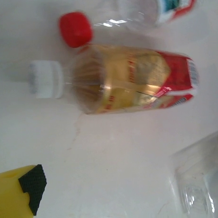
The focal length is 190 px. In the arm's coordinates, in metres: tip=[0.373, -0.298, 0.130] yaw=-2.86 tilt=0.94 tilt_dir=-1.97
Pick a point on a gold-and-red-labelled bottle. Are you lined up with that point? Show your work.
Gold-and-red-labelled bottle: pixel (132, 85)
Where the gripper would land if lowered vertically: (59, 162)
Error right in the image ≈ 0.041 m
Error up in the image ≈ 0.068 m
Image right, in the arm's axes = (cos(yaw), sin(yaw)) = (cos(-2.86), sin(-2.86)) = (-0.961, -0.278)
Image up, in the arm's axes = (-sin(yaw), cos(yaw)) = (0.278, -0.961)
Move = error right × image right + error up × image up = 0.041 × (-0.961, -0.278) + 0.068 × (0.278, -0.961) = (-0.020, -0.077) m
New position = tip + move = (0.373, -0.298) + (-0.020, -0.077) = (0.353, -0.375) m
Length of the move = √((-0.020)² + (-0.077)²) = 0.080 m
Lined up (within 0.02 m)? 0.080 ≥ 0.02, so no
